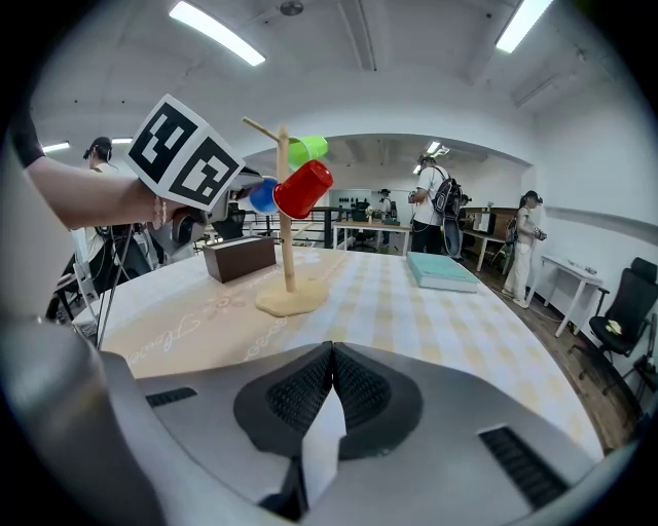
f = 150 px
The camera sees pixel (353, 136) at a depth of 202.2 centimeters.
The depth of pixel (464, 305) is 28.1 centimeters.
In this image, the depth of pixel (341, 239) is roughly 326.8 centimeters.
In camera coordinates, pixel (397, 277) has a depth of 42.6 centimeters.
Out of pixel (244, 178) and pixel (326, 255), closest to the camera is pixel (244, 178).
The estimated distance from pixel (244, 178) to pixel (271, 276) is 29.2 centimeters.
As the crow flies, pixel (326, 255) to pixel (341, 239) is 268.8 centimeters.
